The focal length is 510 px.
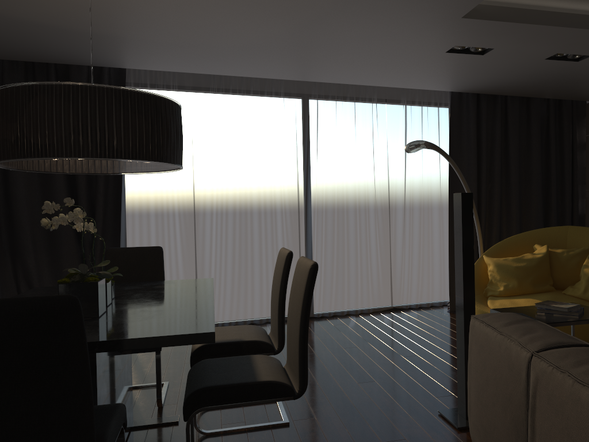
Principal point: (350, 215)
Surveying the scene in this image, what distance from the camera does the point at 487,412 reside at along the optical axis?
216cm

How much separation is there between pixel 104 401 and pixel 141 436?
2.20 ft

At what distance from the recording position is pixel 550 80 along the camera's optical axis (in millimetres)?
5278

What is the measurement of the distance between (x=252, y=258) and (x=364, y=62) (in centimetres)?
235

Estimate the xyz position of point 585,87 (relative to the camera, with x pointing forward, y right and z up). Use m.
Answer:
(5.61, 2.61, 1.42)

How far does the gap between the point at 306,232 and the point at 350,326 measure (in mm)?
1134

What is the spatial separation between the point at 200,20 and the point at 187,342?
2473 mm

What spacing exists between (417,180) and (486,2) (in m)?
2.64

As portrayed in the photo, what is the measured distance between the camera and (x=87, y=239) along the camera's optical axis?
4.67 metres

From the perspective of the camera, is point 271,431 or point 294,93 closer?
point 271,431

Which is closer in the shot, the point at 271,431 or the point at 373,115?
the point at 271,431

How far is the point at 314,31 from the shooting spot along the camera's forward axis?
12.1ft

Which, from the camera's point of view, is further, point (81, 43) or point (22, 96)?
point (81, 43)

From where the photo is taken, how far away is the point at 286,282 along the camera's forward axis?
2823mm

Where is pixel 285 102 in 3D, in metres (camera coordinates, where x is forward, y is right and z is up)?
(5.51, -0.71, 1.24)

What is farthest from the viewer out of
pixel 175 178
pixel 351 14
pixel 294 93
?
pixel 294 93

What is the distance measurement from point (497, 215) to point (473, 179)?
0.56 m

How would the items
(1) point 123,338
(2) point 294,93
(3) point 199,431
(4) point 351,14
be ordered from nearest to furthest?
(1) point 123,338 → (3) point 199,431 → (4) point 351,14 → (2) point 294,93

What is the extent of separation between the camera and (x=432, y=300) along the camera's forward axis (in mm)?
6181

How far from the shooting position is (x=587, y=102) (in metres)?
6.75

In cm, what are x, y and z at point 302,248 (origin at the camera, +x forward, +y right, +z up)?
(557, -53, -36)

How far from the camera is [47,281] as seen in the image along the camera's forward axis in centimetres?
457

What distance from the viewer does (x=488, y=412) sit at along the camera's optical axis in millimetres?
2150
